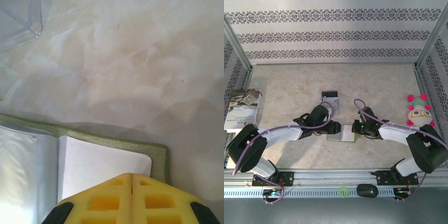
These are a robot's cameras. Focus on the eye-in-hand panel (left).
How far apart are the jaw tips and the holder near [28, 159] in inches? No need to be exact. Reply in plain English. Measured from the fingertips, the holder near [28, 159] is 3 inches away.
